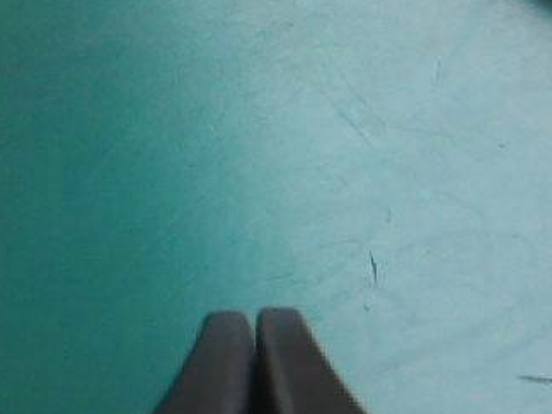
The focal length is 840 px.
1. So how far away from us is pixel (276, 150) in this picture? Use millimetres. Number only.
262
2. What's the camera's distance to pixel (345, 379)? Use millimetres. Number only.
233
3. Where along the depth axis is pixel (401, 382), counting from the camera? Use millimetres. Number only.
231
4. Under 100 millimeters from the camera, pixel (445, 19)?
no
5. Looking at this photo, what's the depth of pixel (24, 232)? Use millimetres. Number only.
259
